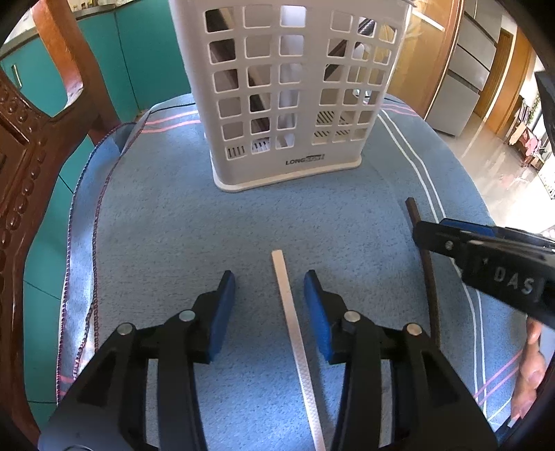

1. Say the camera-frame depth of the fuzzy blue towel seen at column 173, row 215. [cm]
14.4 cm
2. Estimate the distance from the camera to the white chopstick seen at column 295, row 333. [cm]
10.6 cm
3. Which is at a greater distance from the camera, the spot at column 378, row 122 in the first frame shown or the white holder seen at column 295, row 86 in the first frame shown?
the spot at column 378, row 122 in the first frame shown
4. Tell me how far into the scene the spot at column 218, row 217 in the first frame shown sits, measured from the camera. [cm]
14.6 cm
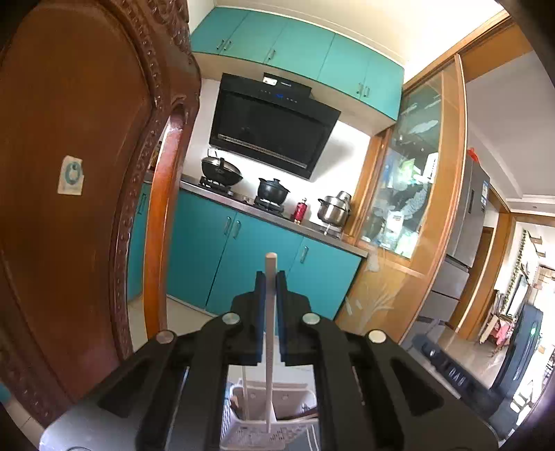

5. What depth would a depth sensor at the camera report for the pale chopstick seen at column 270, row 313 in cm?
11.6 cm
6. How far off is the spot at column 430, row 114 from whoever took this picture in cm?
88.5 cm
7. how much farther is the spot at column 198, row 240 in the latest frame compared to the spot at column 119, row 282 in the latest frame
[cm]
107.4 cm
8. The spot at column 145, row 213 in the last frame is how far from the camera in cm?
94.8 cm
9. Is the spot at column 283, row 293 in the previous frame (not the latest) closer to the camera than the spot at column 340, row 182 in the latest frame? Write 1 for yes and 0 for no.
1
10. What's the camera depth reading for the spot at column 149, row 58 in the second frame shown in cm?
11.7 cm
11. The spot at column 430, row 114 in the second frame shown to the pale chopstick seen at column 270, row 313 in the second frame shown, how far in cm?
143.8 cm
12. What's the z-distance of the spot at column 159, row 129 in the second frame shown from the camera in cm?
18.4 cm
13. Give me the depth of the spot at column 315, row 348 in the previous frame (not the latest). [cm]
10.2 cm
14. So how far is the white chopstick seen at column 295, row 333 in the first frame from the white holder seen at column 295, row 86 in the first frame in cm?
13.7 cm
